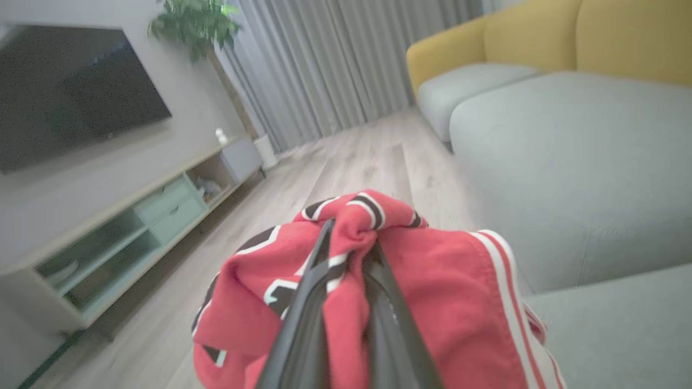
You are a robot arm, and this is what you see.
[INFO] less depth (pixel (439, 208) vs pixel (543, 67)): pixel (439, 208)
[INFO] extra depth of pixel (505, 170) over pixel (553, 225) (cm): 20
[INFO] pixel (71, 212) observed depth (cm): 144
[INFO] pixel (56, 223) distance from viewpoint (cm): 137
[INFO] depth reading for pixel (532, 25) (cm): 140
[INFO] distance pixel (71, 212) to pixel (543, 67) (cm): 277
